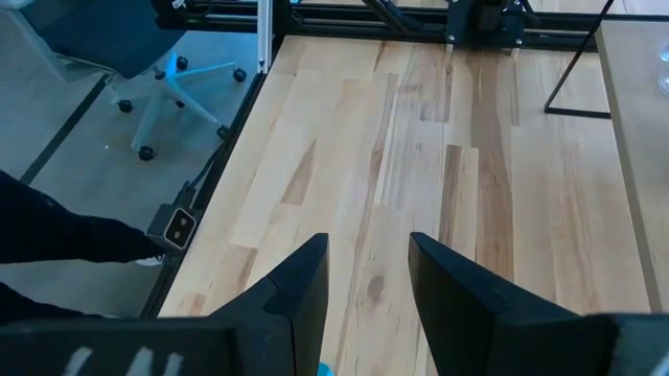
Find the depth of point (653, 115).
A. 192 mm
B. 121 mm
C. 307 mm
C. 307 mm

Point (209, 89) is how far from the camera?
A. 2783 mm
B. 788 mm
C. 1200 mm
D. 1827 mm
D. 1827 mm

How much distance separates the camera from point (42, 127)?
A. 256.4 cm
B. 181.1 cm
B. 181.1 cm

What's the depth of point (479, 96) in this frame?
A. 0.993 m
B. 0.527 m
B. 0.527 m

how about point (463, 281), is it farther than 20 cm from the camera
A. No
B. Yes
A. No

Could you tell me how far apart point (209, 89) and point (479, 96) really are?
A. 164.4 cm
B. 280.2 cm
A. 164.4 cm

